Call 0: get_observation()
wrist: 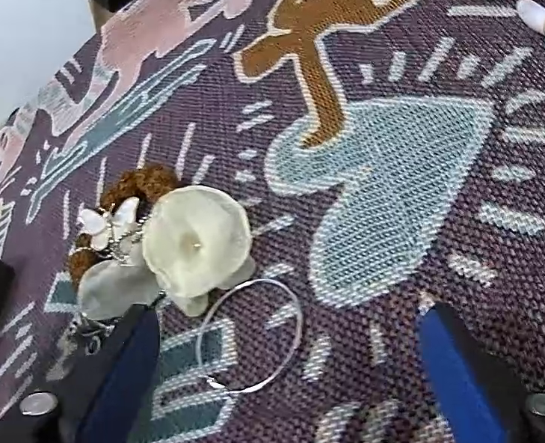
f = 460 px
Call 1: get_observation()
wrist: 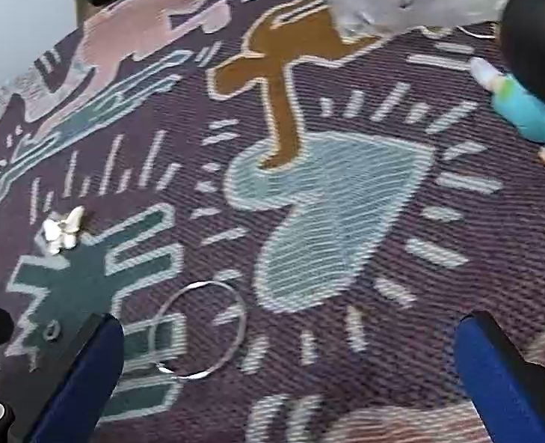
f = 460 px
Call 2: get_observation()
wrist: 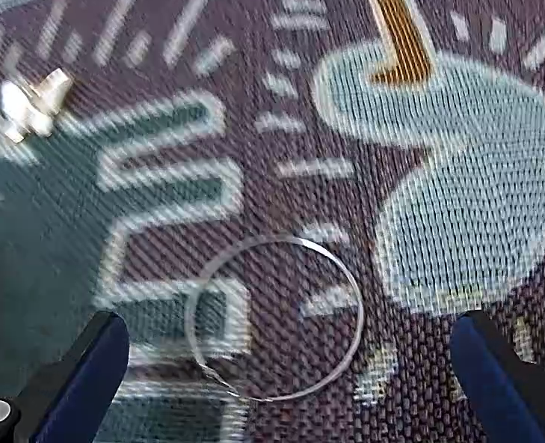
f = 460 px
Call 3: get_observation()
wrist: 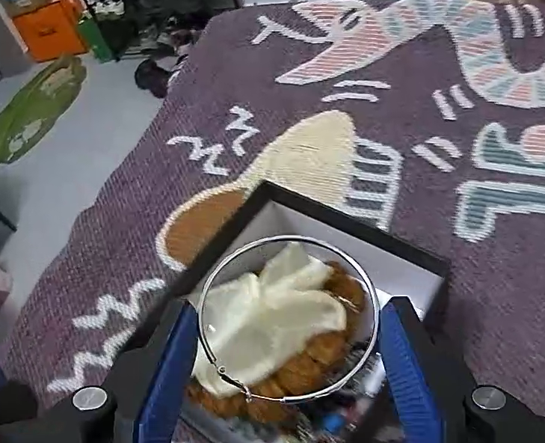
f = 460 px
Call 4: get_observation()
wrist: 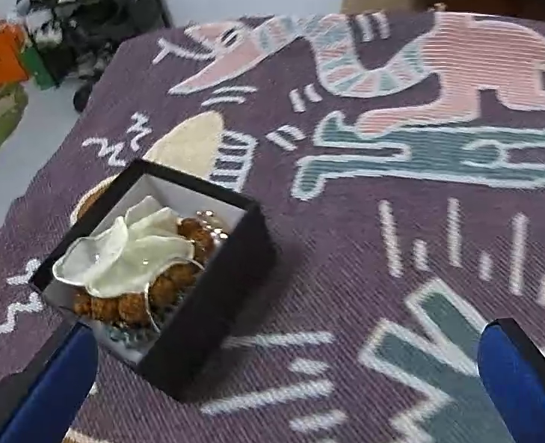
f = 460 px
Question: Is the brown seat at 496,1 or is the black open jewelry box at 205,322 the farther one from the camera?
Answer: the brown seat

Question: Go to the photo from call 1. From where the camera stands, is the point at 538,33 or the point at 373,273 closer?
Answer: the point at 538,33

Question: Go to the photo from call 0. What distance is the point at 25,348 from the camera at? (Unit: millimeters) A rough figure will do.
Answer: approx. 279 millimetres

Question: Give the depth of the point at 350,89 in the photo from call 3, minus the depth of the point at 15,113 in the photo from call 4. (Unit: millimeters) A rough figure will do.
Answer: -1605 millimetres

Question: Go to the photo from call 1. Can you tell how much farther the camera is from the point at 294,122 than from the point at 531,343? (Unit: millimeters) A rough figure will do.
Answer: approx. 123 millimetres

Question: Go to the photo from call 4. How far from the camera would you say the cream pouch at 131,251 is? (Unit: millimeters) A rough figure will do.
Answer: approx. 253 millimetres

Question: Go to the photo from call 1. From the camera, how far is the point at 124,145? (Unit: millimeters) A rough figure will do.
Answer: approx. 329 millimetres

